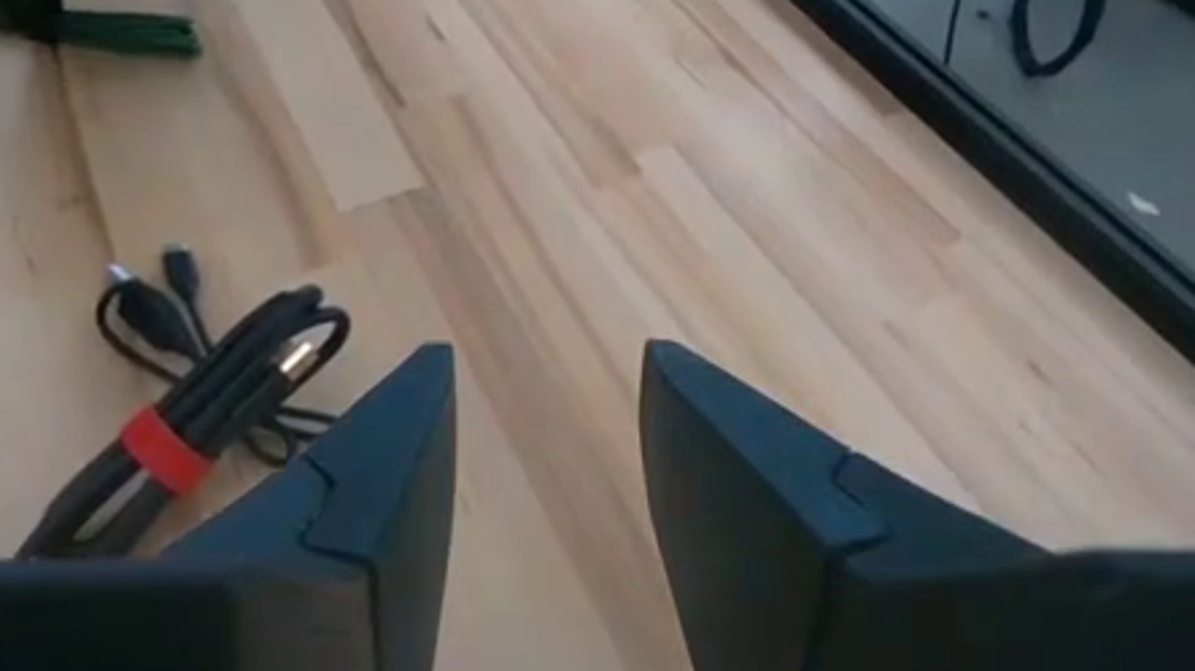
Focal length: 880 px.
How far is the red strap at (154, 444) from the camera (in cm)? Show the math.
Real size ≈ 2.9 cm
Opposite edges: (131, 421), (196, 485)
Size in pixels = √((196 − 131)² + (485 − 421)²) = 91 px
Distance from the camera = focal length × real size / size in pixels = 880 × 2.9 / 91 = 28.0 cm
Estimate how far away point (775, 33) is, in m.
0.484
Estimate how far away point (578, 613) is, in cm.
27.9
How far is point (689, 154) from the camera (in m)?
0.417
